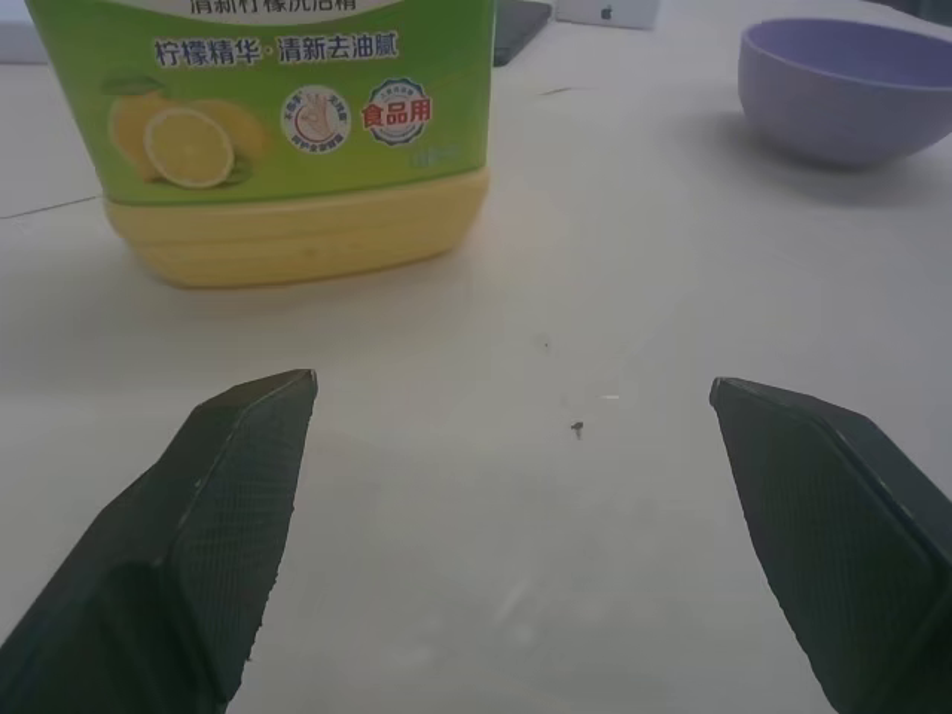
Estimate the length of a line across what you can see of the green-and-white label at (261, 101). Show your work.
Actual span ≈ 12.7 cm
Edge pixels: (70, 101), (488, 101)
Apparent span = 488 - 70 = 418 px
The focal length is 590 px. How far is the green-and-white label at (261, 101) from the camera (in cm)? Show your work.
Depth = focal length * actual span / apparent span = 590 * 12.7 / 418 = 17.9 cm
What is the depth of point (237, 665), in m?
0.068
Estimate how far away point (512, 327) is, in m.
0.209
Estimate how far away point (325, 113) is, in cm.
18.4
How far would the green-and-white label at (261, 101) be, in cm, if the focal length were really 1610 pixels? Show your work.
Depth = focal length * actual span / apparent span = 1610 * 12.7 / 418 = 48.9 cm
